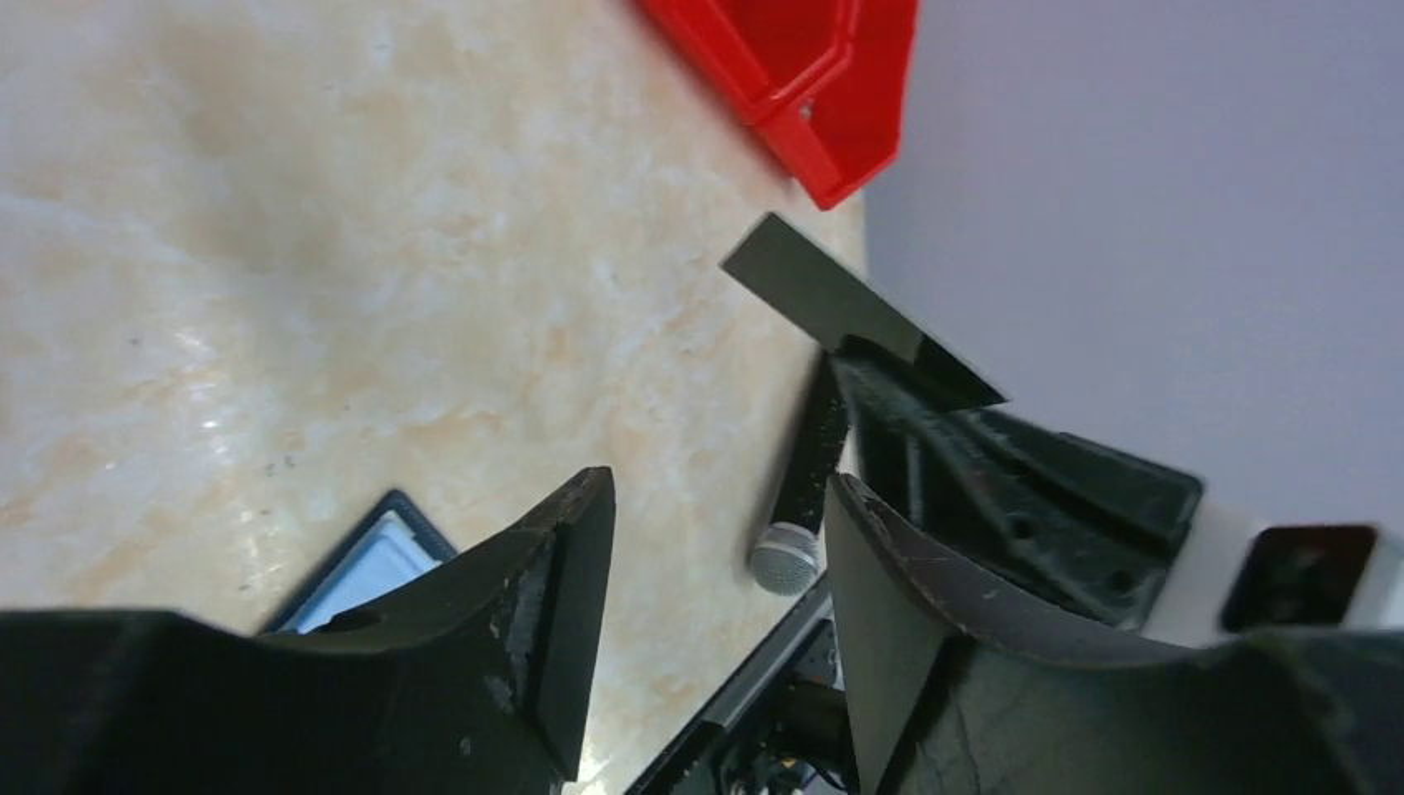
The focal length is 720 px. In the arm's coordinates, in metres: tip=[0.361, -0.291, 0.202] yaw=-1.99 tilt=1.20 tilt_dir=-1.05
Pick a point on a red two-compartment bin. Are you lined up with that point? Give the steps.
Red two-compartment bin: pixel (802, 58)
Going straight down, the gripper lands at: (273, 445)
Gap right in the picture ≈ 0.274 m
Gap up in the picture ≈ 0.222 m
Picture right, in the arm's axes = (cos(yaw), sin(yaw)) = (cos(-1.99), sin(-1.99)) = (-0.407, -0.913)
Picture up, in the arm's axes = (-sin(yaw), cos(yaw)) = (0.913, -0.407)
Move = gap right × picture right + gap up × picture up = 0.274 × (-0.407, -0.913) + 0.222 × (0.913, -0.407) = (0.091, -0.341) m
Target = tip + move = (0.361, -0.291) + (0.091, -0.341) = (0.452, -0.632) m
Length of the move = √(0.091² + (-0.341)²) = 0.353 m
Lined up (within 0.02 m)? 0.353 ≥ 0.02, so no
